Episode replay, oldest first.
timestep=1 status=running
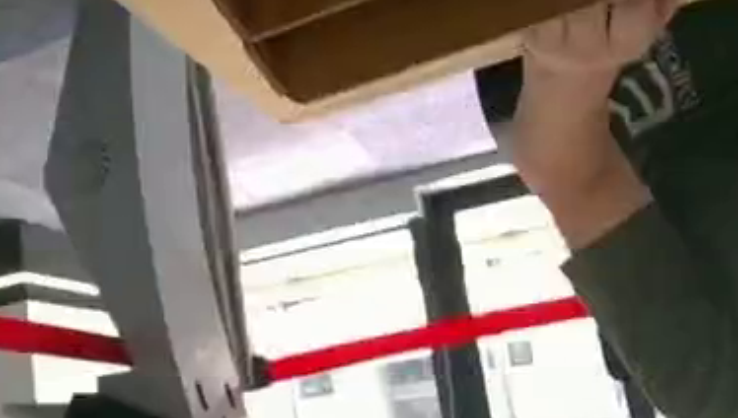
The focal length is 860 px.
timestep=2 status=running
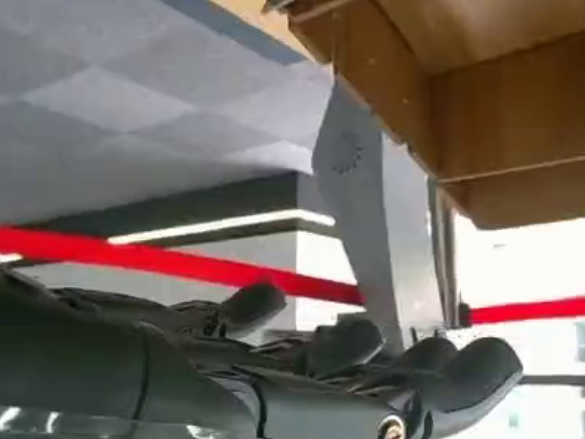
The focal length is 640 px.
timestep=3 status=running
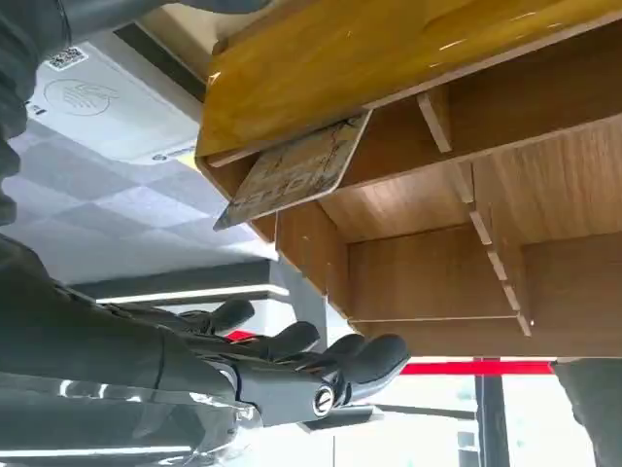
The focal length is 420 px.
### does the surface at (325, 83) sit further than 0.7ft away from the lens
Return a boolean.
false

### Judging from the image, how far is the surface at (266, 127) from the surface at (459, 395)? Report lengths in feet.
About 11.1ft.

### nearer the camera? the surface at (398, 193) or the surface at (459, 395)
the surface at (398, 193)

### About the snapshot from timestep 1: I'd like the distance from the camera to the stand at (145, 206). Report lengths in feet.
4.4ft from the camera.

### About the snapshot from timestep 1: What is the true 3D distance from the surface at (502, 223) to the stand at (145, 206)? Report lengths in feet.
It's about 7.5ft.

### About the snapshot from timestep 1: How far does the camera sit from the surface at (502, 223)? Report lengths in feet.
Depth: 11.4ft.

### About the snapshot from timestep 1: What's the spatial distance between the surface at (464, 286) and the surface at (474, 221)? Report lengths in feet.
Just about 0.8ft.

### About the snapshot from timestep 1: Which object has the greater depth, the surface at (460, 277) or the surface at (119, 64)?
The surface at (460, 277) is farther.

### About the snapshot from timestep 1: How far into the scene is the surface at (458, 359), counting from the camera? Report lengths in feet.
It's roughly 10.8ft from the lens.

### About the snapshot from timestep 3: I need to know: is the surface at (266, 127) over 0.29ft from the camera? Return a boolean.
true

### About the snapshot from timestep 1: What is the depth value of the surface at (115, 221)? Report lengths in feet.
Roughly 4.4ft from the viewpoint.

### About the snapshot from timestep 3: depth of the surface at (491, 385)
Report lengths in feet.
Roughly 9.6ft from the viewpoint.

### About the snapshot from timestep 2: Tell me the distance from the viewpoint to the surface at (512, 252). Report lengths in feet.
Roughly 11.3ft.

